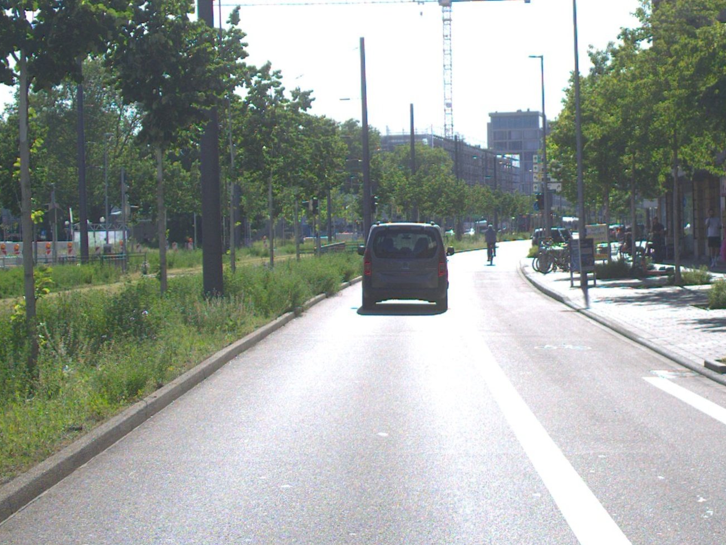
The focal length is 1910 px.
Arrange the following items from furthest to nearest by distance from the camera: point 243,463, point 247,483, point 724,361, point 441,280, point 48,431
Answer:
point 441,280, point 724,361, point 48,431, point 243,463, point 247,483

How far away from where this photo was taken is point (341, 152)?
57.4m

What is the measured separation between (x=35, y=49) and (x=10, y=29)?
0.96 feet

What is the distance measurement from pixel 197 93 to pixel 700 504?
54.4 ft

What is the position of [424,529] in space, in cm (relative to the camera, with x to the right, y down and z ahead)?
(32, 133, 995)

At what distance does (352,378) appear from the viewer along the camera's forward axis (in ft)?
65.8

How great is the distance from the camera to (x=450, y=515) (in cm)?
1042

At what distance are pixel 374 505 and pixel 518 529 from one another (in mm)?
1072

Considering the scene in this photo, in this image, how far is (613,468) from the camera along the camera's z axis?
12.6m

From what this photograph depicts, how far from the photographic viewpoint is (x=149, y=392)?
16863mm

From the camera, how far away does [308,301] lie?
1410 inches

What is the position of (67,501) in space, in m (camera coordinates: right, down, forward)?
(-1.67, 1.28, 10.84)

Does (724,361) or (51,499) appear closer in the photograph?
(51,499)

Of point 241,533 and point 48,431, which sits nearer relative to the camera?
point 241,533

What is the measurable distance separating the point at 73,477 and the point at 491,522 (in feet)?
9.39

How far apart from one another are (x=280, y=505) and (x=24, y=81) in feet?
25.6

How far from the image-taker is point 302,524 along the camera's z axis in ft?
32.9

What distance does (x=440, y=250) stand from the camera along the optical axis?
38660 mm

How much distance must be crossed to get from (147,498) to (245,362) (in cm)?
1135

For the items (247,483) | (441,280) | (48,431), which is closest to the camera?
(247,483)

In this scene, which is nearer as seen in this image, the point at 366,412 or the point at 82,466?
the point at 82,466

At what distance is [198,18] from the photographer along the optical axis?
88.7 feet

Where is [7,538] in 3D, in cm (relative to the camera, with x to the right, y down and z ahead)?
(-176, 131, 954)
